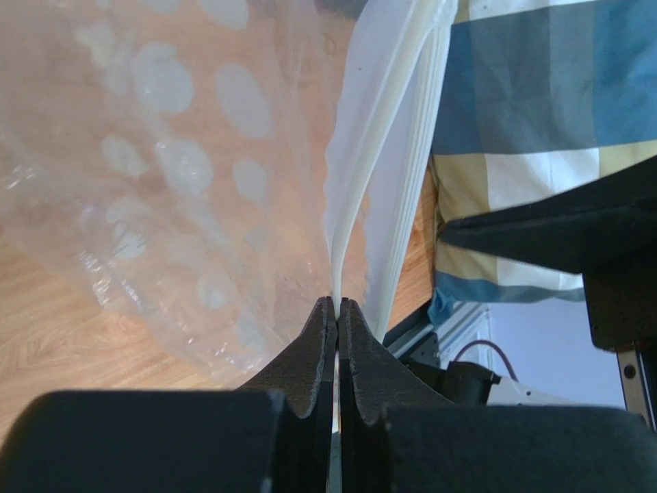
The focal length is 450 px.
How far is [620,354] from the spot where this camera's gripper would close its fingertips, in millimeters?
136

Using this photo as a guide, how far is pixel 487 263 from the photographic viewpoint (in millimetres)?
639

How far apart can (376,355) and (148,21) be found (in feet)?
1.178

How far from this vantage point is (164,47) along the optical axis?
362 mm

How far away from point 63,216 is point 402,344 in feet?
1.567

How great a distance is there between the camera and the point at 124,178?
0.345 metres

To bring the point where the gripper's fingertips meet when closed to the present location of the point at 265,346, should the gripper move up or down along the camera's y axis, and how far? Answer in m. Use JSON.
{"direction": "down", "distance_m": 0.083}

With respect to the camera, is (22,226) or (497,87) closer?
(22,226)

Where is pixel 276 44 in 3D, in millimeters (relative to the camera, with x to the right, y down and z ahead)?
(-50, -197, 437)

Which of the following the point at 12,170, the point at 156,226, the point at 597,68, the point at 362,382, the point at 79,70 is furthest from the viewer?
the point at 597,68

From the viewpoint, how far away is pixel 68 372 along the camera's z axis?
0.324 m

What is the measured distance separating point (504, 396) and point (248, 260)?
1.133 ft

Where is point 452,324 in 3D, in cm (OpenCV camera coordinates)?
(21.2, 13.3, 75.0)

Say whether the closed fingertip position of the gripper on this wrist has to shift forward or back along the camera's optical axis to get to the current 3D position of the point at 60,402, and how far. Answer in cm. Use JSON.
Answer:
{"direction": "back", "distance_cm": 11.6}

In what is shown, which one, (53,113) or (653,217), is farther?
(53,113)

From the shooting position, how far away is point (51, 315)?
315mm

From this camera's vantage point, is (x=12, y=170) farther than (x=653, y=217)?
Yes

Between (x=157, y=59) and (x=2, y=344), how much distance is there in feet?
0.772

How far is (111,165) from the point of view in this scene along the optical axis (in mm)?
338

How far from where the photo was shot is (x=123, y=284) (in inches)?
13.75

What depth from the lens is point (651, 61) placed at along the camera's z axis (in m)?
0.493

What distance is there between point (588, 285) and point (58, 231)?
331 mm

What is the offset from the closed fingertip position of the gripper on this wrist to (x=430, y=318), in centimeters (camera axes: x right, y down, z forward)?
(16.1, 9.5, 55.7)

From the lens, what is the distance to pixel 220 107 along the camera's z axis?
0.400 meters

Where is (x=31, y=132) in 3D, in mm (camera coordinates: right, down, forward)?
(-198, -76, 299)

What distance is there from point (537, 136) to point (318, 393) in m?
0.558

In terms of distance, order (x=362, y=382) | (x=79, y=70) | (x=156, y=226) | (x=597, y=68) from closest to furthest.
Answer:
(x=362, y=382) < (x=79, y=70) < (x=156, y=226) < (x=597, y=68)
